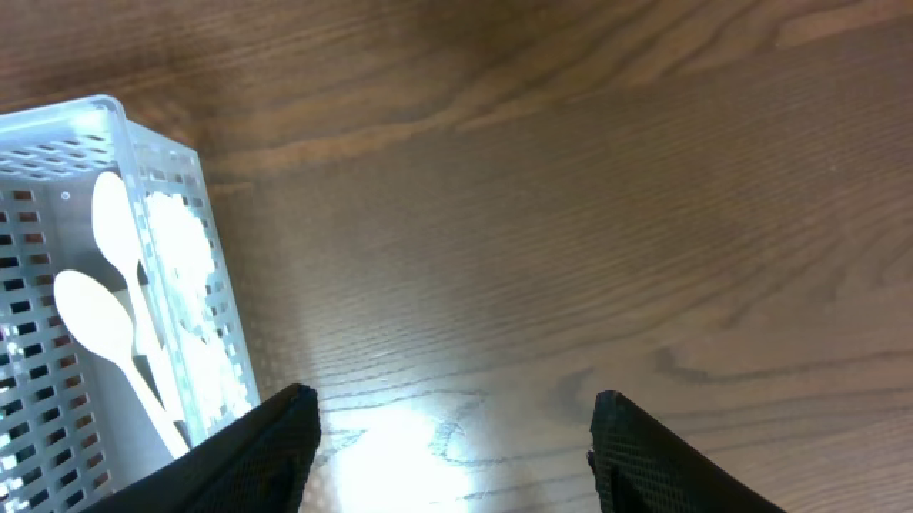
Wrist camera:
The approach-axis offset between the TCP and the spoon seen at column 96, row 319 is one hundred seventy-three millimetres.
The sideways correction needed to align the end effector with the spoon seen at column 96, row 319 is two hundred twenty-six millimetres to the left.
